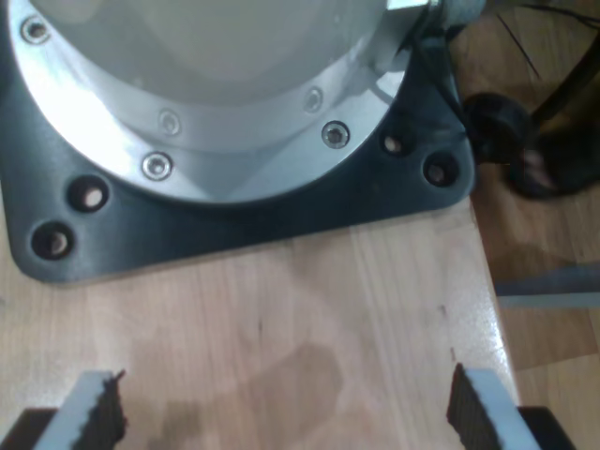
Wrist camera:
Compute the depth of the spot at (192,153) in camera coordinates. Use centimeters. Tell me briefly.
The spot at (192,153) lies at roughly 16.7 cm from the camera.
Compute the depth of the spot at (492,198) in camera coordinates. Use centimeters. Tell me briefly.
The spot at (492,198) lies at roughly 96.9 cm from the camera.
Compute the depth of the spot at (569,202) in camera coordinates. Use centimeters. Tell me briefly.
The spot at (569,202) lies at roughly 98.9 cm from the camera.
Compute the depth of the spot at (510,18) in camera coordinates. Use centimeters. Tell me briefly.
The spot at (510,18) lies at roughly 102.4 cm from the camera.
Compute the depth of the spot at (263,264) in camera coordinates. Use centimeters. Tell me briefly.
The spot at (263,264) lies at roughly 18.1 cm from the camera.
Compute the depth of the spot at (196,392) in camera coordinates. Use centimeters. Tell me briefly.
The spot at (196,392) lies at roughly 17.4 cm from the camera.
